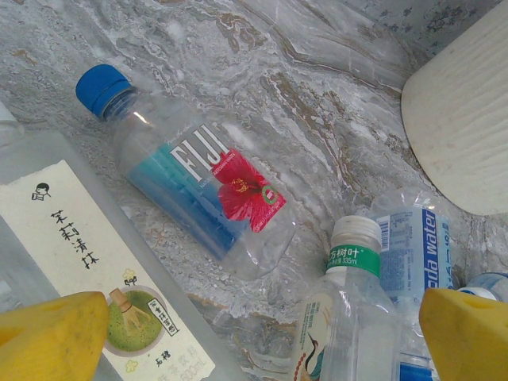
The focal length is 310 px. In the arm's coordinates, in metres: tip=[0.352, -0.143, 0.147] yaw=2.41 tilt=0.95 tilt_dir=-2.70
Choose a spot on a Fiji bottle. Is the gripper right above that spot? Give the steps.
Fiji bottle: at (171, 152)
Going straight down, the gripper lands at: (191, 314)
Error right in the image ≈ -0.019 m
Error up in the image ≈ 0.086 m
Image right, in the arm's axes = (cos(yaw), sin(yaw)) = (cos(2.41), sin(2.41)) = (-0.744, 0.668)
Image up, in the arm's axes = (-sin(yaw), cos(yaw)) = (-0.668, -0.744)
Move = error right × image right + error up × image up = -0.019 × (-0.744, 0.668) + 0.086 × (-0.668, -0.744) = (-0.043, -0.077) m
Target = tip + move = (0.352, -0.143) + (-0.043, -0.077) = (0.309, -0.220) m
Distance to move = √((-0.043)² + (-0.077)²) = 0.088 m
Lined up (within 0.02 m)? 0.088 ≥ 0.02, so no
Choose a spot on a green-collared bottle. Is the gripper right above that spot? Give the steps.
Green-collared bottle: at (346, 341)
Going straight down, the gripper lands at: (191, 314)
Error right in the image ≈ 0.101 m
Error up in the image ≈ -0.015 m
Image right, in the arm's axes = (cos(yaw), sin(yaw)) = (cos(2.41), sin(2.41)) = (-0.744, 0.668)
Image up, in the arm's axes = (-sin(yaw), cos(yaw)) = (-0.668, -0.744)
Move = error right × image right + error up × image up = 0.101 × (-0.744, 0.668) + (-0.015) × (-0.668, -0.744) = (-0.065, 0.079) m
Target = tip + move = (0.352, -0.143) + (-0.065, 0.079) = (0.287, -0.064) m
Distance to move = √((-0.065)² + 0.079²) = 0.102 m
Lined up (within 0.02 m)? 0.102 ≥ 0.02, so no
